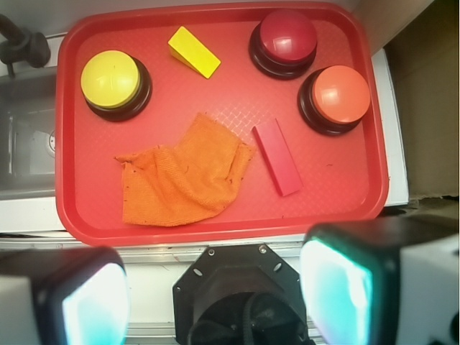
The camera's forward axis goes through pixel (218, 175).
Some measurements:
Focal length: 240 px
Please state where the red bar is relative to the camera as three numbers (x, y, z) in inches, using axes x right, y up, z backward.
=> (2.9, 1.0, -11.4)
